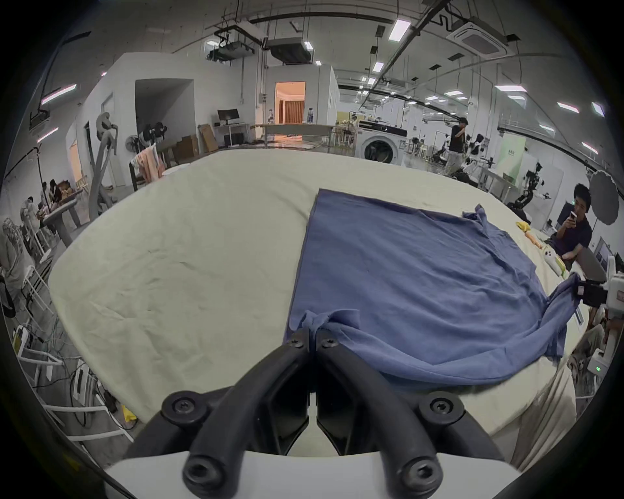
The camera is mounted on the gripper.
Measured from the camera, the point at (470, 300) is 20.3 cm away.
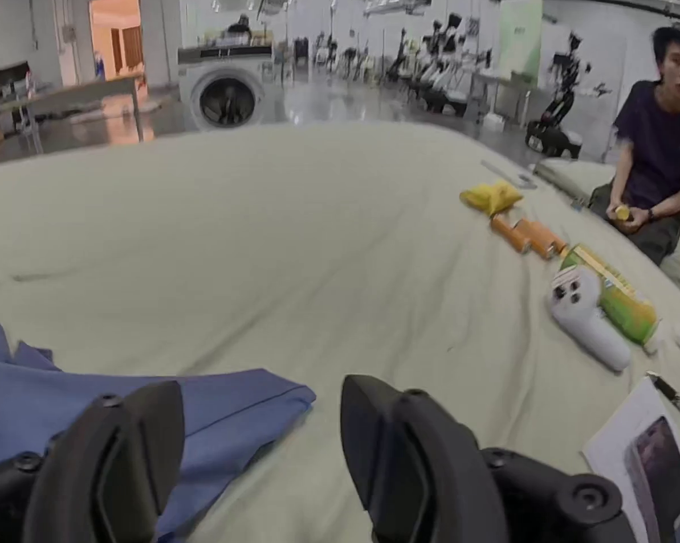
Measured from the camera, the point at (526, 339) is 29.7 cm away.
